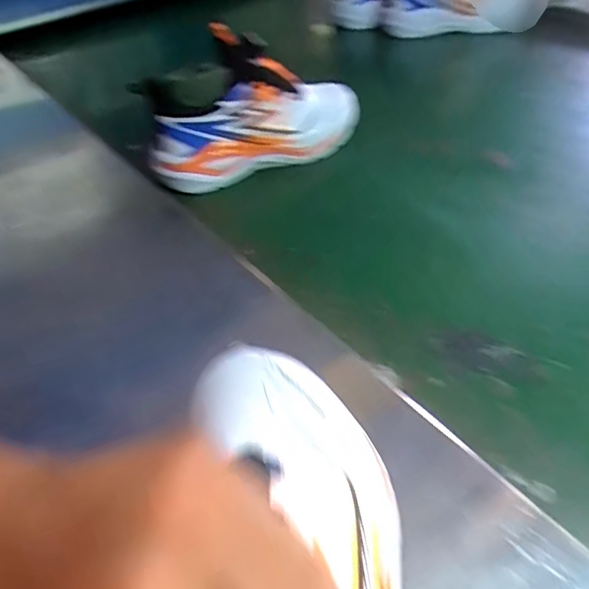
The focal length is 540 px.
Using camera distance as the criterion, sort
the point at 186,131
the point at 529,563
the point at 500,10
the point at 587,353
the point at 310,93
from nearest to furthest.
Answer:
the point at 529,563 → the point at 587,353 → the point at 186,131 → the point at 310,93 → the point at 500,10

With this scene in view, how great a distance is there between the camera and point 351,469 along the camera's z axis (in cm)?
25.0

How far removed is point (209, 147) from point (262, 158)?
0.217 feet

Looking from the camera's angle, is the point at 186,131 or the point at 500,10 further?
the point at 500,10

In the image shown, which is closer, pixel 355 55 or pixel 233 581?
pixel 233 581

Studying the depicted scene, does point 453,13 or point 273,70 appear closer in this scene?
point 273,70

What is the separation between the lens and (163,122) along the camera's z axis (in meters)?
0.548

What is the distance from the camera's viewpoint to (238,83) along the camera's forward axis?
1.815 ft

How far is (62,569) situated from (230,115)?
504mm

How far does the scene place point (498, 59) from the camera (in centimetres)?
101.5

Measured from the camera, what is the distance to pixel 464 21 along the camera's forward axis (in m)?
0.983

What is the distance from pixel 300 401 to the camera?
269 mm

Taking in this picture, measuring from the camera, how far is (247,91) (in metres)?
0.563

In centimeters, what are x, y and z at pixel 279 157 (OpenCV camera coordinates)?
(-1.7, -15.7, 62.0)

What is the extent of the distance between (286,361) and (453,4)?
0.893 meters

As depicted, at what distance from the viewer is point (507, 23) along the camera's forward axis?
1.027m

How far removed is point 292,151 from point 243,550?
0.535 meters

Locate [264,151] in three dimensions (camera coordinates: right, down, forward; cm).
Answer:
(-3.3, -16.1, 60.7)

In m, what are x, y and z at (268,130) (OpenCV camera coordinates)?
(-0.029, -0.182, 0.600)

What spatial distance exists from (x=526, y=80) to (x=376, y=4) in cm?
31.6

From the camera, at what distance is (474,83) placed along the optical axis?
3.301ft

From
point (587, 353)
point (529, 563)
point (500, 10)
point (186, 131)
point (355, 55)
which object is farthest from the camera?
point (500, 10)

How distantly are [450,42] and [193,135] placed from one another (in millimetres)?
652
